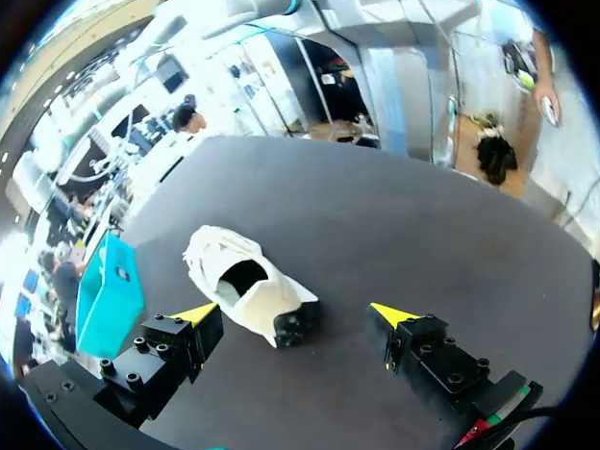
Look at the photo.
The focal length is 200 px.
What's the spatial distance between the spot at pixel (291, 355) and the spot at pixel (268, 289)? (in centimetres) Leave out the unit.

12.5

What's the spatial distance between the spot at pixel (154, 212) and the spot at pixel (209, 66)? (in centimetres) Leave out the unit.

426.9

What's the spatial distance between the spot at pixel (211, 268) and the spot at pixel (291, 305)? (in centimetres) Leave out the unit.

12.1

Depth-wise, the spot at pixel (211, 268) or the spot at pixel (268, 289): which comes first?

spot at pixel (268, 289)

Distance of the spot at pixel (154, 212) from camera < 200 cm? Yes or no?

Yes.

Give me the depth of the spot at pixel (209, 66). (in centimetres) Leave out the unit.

302.9

